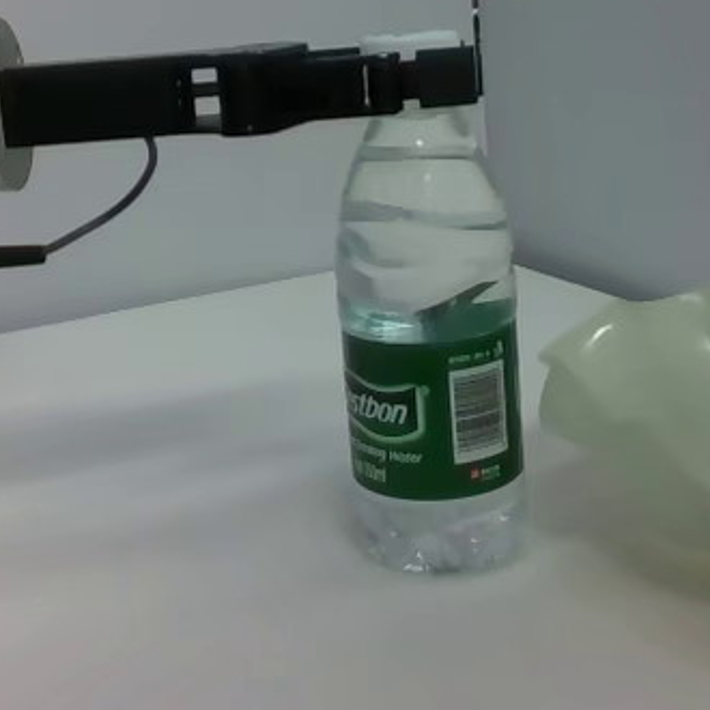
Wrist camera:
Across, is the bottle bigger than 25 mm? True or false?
true
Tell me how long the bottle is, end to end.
153 mm
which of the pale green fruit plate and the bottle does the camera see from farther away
the pale green fruit plate
